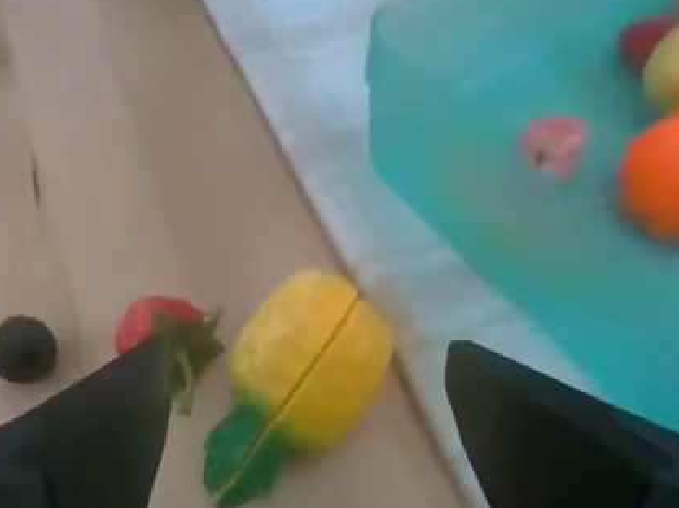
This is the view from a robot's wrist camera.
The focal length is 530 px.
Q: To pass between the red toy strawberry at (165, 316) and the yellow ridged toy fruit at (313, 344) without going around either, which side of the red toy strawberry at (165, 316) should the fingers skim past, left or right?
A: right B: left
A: A
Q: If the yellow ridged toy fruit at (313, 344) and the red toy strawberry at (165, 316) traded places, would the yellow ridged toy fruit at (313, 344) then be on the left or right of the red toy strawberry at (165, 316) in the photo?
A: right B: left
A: B
